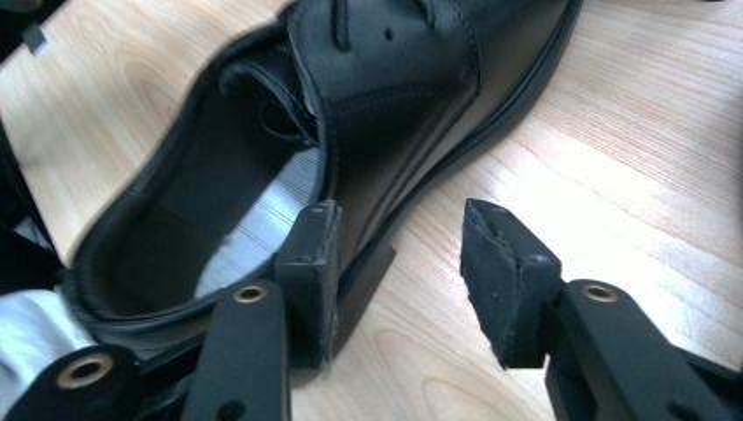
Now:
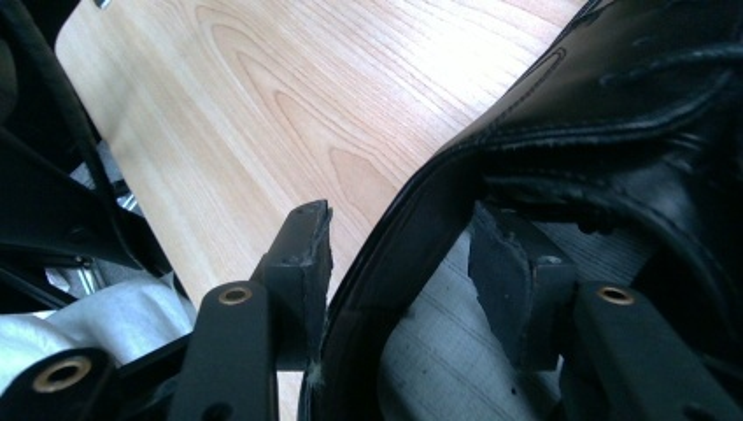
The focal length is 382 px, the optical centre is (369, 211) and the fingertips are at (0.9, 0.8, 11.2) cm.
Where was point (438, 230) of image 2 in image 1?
[244, 171]
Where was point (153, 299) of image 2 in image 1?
[34, 302]
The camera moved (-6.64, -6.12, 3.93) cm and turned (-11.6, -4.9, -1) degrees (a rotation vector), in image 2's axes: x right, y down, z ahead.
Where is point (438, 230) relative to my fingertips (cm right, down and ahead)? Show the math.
Same point in image 1: (244, 171)
Lens distortion: small
Corrected for the turn = (244, 171) rotated by (11.6, 4.9, 1) degrees = (276, 90)
Disparity in x = 276 − 438 = -162 px
Pixels from centre = 276 − 369 = -93 px
Depth = (focal length × move right − pixels from centre × move ahead) / disparity = (382 × (-6.64) − (-93) × 3.93) / (-162) = (-2536.48 − (-365.49)) / (-162) = -2170.99 / (-162) = 13.4 cm
Right of the camera = (x − centre x) × depth / focal length = (438 − 369) × 13.4 / 382 = 2.4 cm
Down from the camera = (y − centre y) × depth / focal length = (230 − 211) × 13.4 / 382 = 0.7 cm
Offset = (right, down, depth) − fingertips = (2.4, 0.7, 13.4) − (0.9, 0.8, 11.2) = (1.5, -0.1, 2.2) cm
Would closing now pinch that exact spot? no
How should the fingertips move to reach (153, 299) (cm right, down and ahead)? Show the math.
Same point in image 1: (34, 302)
Lens distortion: small
Corrected for the turn = (34, 302) rotated by (11.6, 4.9, 1) degrees = (94, 215)
Disparity in y = 215 − 299 = -84 px
Pixels from centre = 215 − 211 = 4 px
Depth = (focal length × move down − pixels from centre × move ahead) / disparity = (382 × (-6.12) − 4 × 3.93) / (-84) = (-2337.84 − 15.72) / (-84) = -2353.56 / (-84) = 28.0 cm
Right of the camera ≈ -16.0 cm
Down from the camera ≈ 6.5 cm
Offset = (right, down, depth) − fingertips = (-16.0, 6.5, 28.0) − (0.9, 0.8, 11.2) = (-16.9, 5.7, 16.8) cm
Would closing now pinch that exact spot? no
